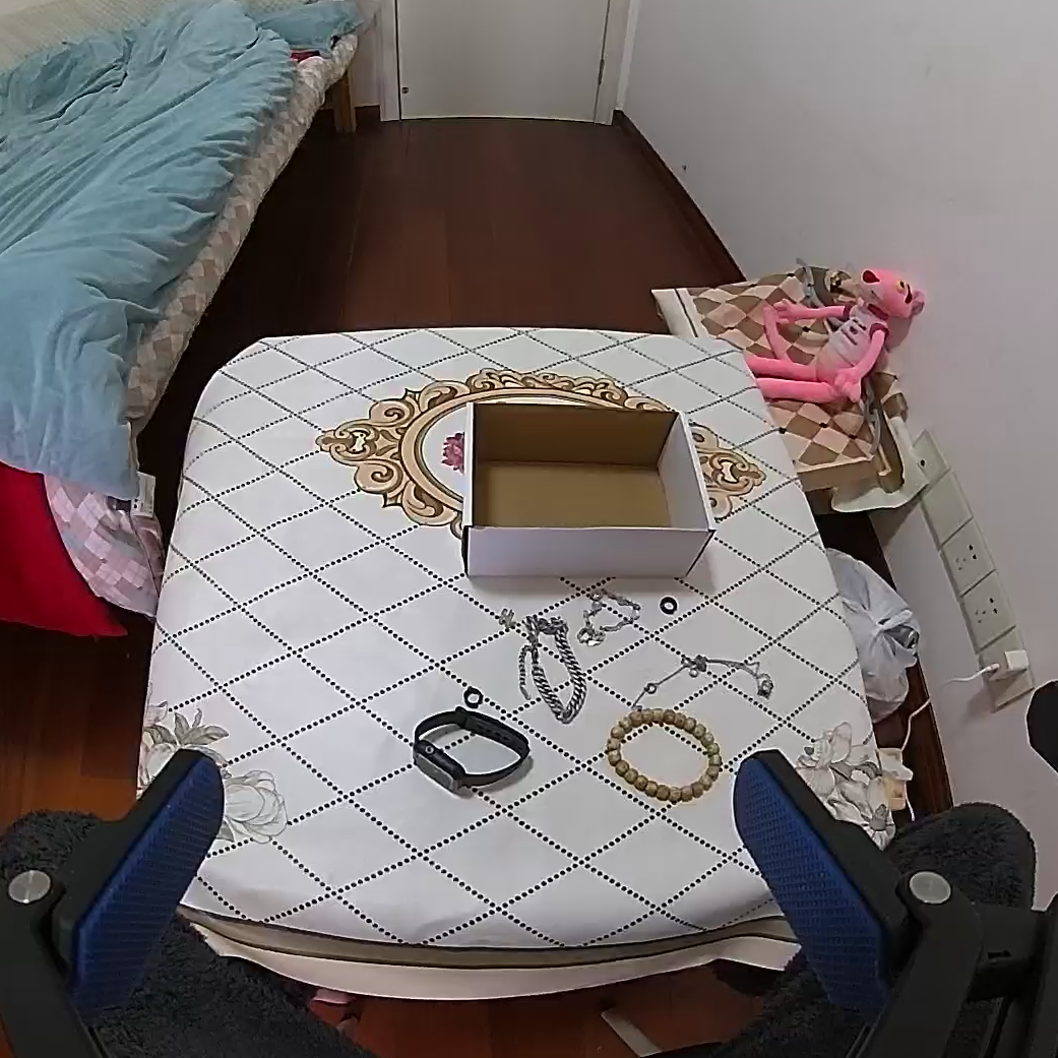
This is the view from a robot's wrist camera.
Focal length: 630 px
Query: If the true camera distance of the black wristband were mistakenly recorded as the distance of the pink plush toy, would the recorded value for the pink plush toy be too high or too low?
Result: Too low
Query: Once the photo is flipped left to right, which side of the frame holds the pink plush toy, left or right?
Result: Left
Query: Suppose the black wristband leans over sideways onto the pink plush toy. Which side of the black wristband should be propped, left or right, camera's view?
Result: Right
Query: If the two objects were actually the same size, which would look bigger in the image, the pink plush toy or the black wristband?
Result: The black wristband
